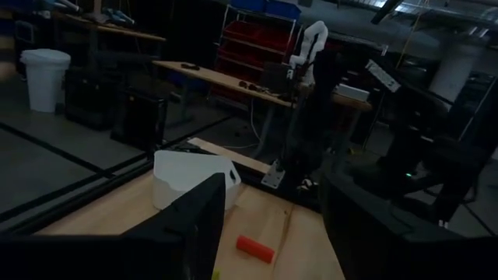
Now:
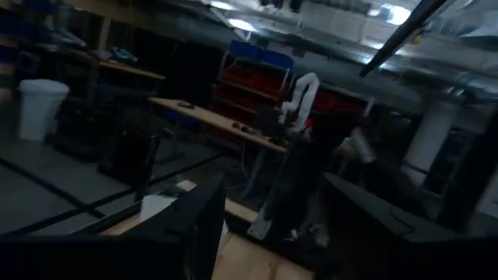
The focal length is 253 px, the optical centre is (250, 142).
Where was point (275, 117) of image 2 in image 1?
[283, 72]
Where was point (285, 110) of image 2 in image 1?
[293, 64]
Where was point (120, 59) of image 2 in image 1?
[117, 22]
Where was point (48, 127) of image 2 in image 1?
[57, 98]
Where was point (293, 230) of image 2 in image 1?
[307, 179]
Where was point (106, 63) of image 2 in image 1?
[104, 27]
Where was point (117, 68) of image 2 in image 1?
[115, 32]
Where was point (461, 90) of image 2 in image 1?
[485, 30]
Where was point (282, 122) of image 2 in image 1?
[290, 77]
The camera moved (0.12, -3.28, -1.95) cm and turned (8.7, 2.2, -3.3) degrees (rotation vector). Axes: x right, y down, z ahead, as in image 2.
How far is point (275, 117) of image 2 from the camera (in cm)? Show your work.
In image 1: (283, 72)
Lens distortion: small
Without the rotation = (283, 72) rotated by (-8.7, -2.2, 3.3) degrees = (275, 114)
Disparity in y = 114 - 117 = -3 px, too small to triangulate
Depth by eye ~ 296.7 cm
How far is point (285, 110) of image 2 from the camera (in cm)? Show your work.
In image 1: (293, 64)
Lens distortion: small
Without the rotation = (293, 64) rotated by (-8.7, -2.2, 3.3) degrees = (285, 107)
Disparity in y = 107 - 110 = -3 px, too small to triangulate
Depth by eye ~ 267.9 cm
